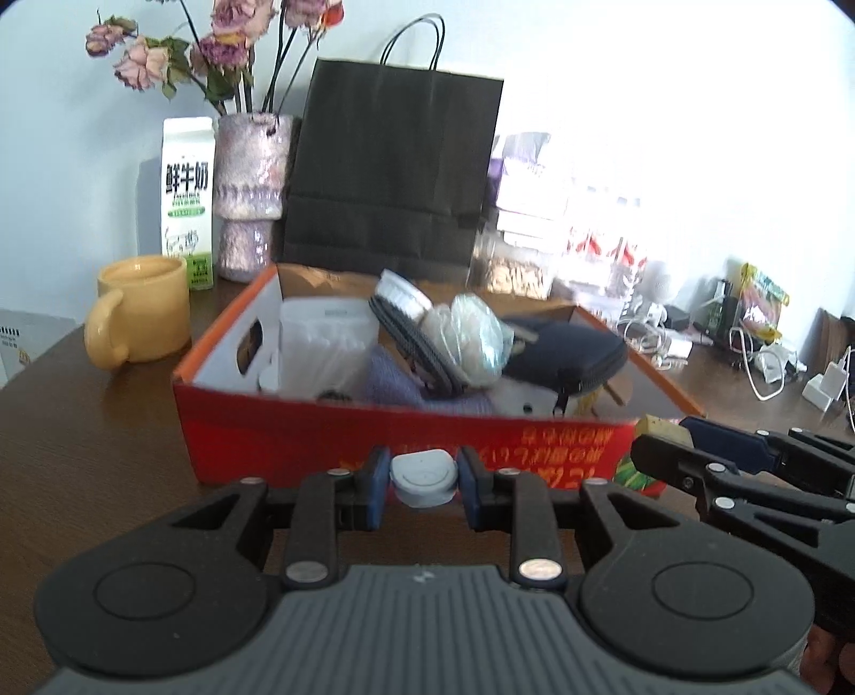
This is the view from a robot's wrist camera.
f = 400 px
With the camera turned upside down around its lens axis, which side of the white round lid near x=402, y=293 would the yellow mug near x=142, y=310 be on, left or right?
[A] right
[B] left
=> A
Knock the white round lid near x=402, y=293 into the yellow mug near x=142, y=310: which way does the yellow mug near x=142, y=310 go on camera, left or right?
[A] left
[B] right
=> A
